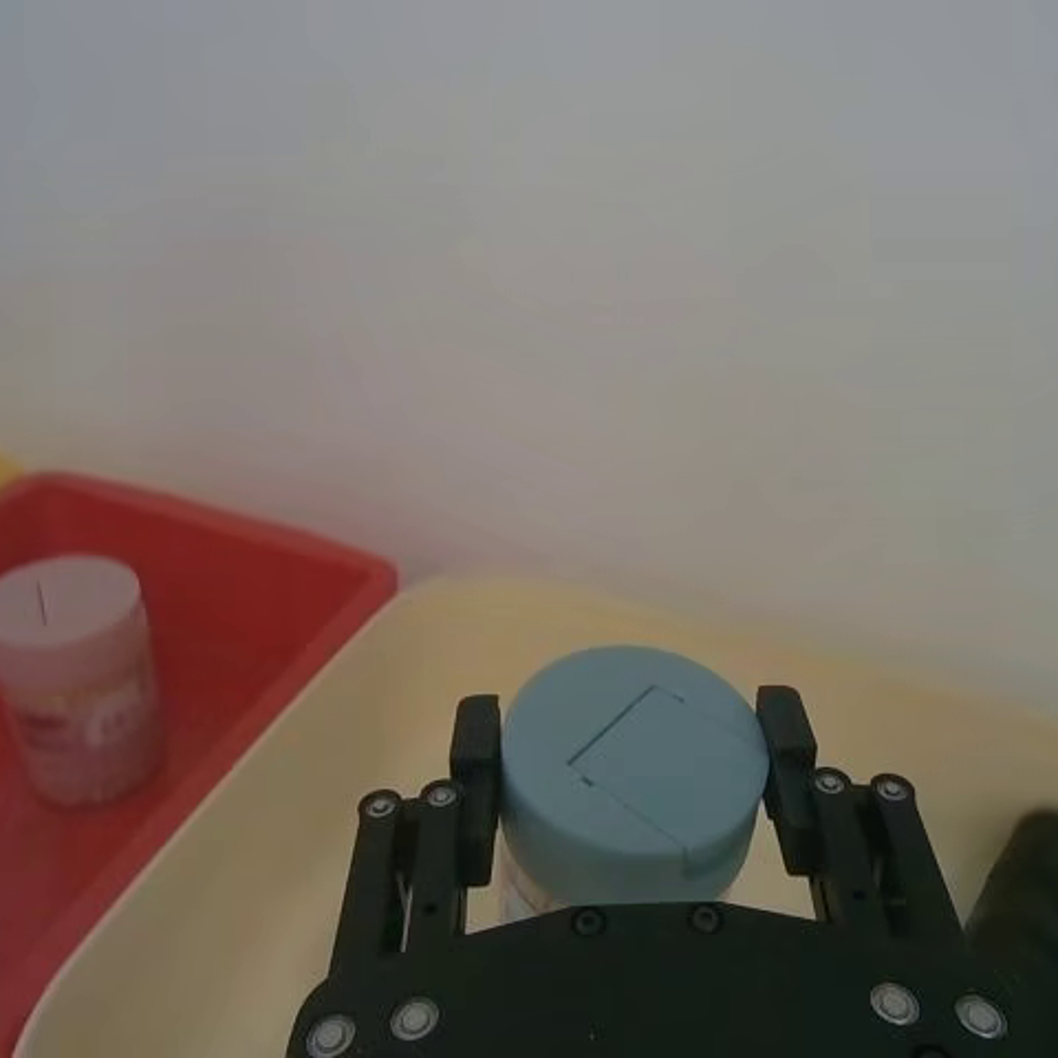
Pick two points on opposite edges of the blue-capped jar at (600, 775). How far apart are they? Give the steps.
Real span ≈ 4.6 cm
Opposite edges: (503, 775), (765, 775)
Span in pixels = 765 − 503 = 262 px
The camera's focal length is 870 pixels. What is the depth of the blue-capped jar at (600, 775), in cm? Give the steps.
Depth = focal length × real span ÷ span in pixels = 870 × 4.6 ÷ 262 = 15.3 cm
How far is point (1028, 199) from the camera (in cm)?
28.8
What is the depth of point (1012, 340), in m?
0.309
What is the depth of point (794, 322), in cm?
33.6
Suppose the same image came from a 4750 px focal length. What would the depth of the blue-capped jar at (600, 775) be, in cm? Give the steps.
Depth = focal length × real span ÷ span in pixels = 4750 × 4.6 ÷ 262 = 83.4 cm
